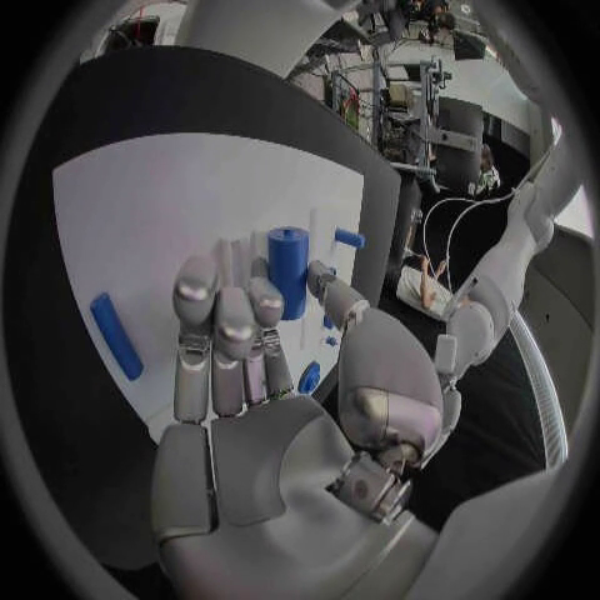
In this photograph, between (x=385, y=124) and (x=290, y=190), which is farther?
(x=385, y=124)

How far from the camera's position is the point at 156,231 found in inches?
3.20

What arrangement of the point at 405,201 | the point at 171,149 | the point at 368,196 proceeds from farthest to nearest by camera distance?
the point at 405,201, the point at 368,196, the point at 171,149

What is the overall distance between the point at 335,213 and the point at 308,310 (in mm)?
118

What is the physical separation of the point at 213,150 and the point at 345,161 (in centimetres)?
19.7

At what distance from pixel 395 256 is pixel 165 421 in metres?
1.49

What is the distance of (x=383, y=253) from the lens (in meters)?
0.53

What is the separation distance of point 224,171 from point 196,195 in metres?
0.03

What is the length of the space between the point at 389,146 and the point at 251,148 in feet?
4.25

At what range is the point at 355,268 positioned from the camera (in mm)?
354

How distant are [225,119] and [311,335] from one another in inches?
9.86

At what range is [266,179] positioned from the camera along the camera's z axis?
130mm

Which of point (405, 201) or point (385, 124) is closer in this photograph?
point (385, 124)

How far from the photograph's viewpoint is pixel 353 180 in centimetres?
24.1

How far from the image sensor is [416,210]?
118.9 cm

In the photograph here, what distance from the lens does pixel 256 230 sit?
13.9cm

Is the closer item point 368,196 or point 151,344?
point 151,344

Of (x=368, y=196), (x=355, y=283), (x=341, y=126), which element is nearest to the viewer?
(x=341, y=126)

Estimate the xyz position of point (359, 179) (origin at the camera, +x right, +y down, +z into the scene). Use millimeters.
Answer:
(113, -169, 256)

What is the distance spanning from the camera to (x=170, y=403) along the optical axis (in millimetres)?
116

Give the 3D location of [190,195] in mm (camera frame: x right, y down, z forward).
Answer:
(-70, -55, 91)

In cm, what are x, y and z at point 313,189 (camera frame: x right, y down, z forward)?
(2.0, -10.0, 17.6)

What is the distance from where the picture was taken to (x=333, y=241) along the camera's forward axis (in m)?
0.24
